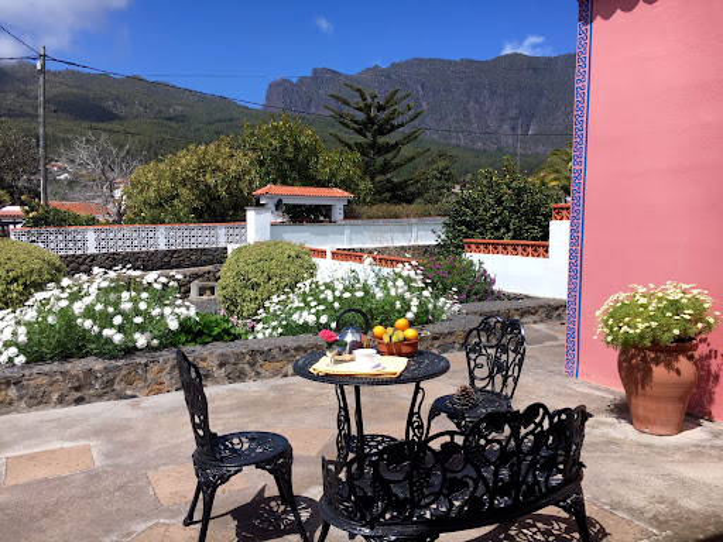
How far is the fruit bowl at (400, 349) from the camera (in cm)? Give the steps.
Opposite edges: (377, 348), (418, 347)
True size: about 25.7 cm
Size in pixels = sqrt((418 - 377)^2 + (348 - 347)^2) = 41 px
Focal length: about 610 px
Distance = focal length * true size / size in pixels = 610 * 25.7 / 41 = 382.4 cm
